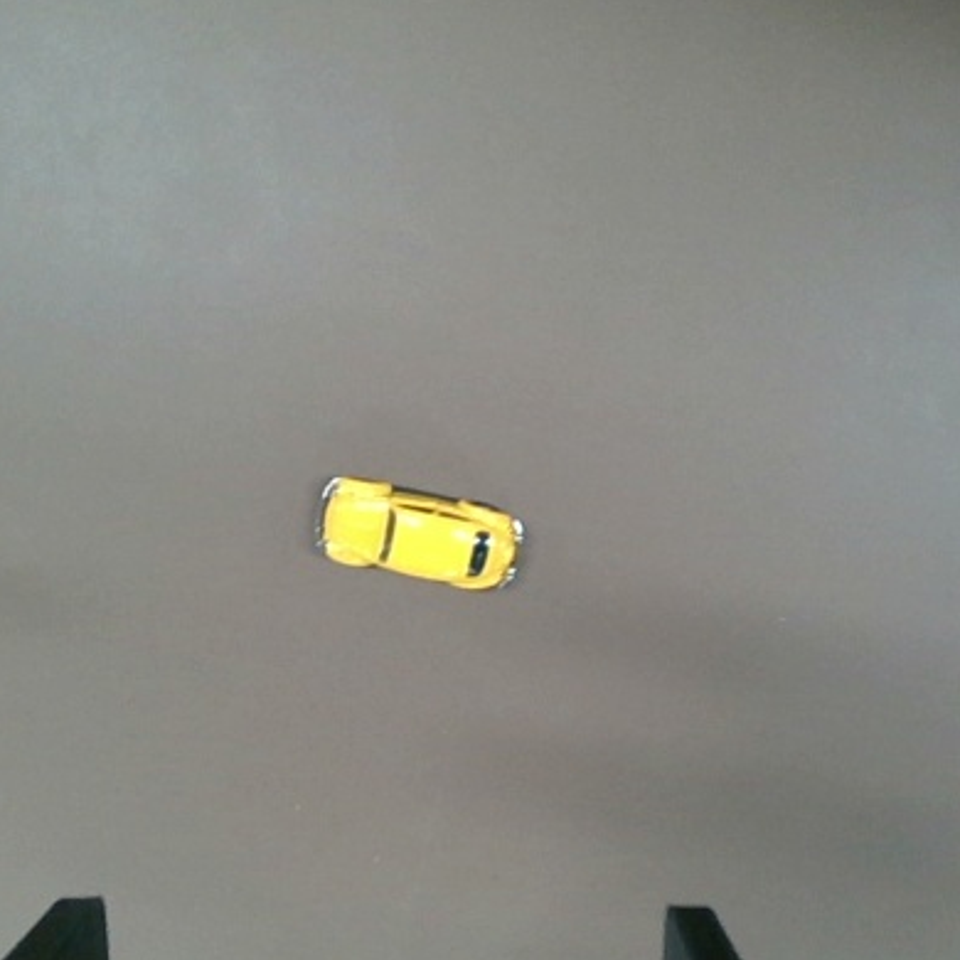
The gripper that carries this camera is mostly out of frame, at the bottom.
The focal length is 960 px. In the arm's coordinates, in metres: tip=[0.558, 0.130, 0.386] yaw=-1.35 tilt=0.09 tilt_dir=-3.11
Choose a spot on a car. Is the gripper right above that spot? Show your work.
Car: pixel (422, 537)
Spot straight below the gripper: (440, 556)
Offset right in the picture ≈ -0.010 m
Offset up in the picture ≈ 0.010 m
Picture right, in the arm's axes = (cos(yaw), sin(yaw)) = (cos(-1.35), sin(-1.35)) = (0.219, -0.976)
Picture up, in the arm's axes = (-sin(yaw), cos(yaw)) = (0.976, 0.219)
Move = offset right * picture right + offset up * picture up = -0.010 * (0.219, -0.976) + 0.010 * (0.976, 0.219) = (0.008, 0.012) m
Goal = tip + move = (0.558, 0.130) + (0.008, 0.012) = (0.566, 0.142) m
Distance to move = sqrt(0.008^2 + 0.012^2) = 0.014 m
Lined up (within 0.02 m)? 0.014 < 0.02, so yes
